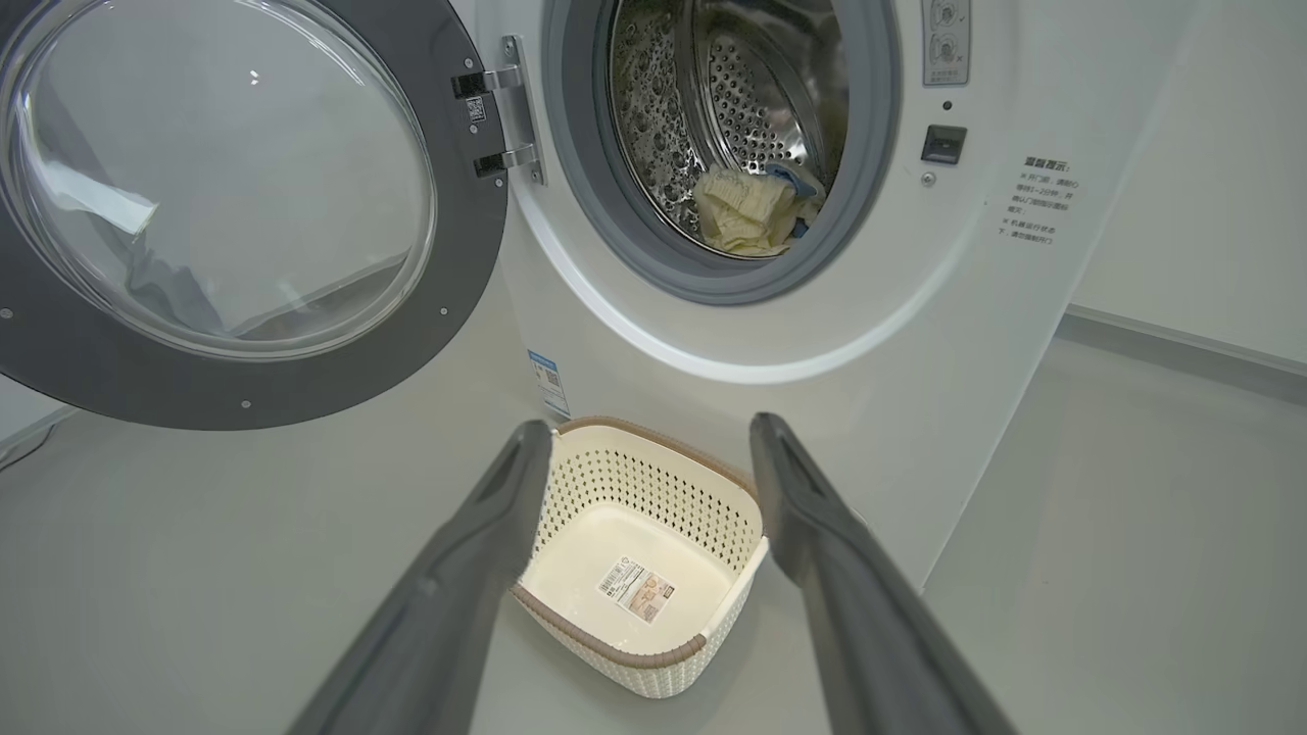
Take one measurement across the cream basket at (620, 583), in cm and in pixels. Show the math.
True size ≈ 23.9 cm
Edges: (586, 662), (682, 444)
Apparent size = √((682 - 586)² + (662 - 444)²) = 238 px
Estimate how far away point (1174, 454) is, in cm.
67.8
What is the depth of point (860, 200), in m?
0.35
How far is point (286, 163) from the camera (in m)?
0.39
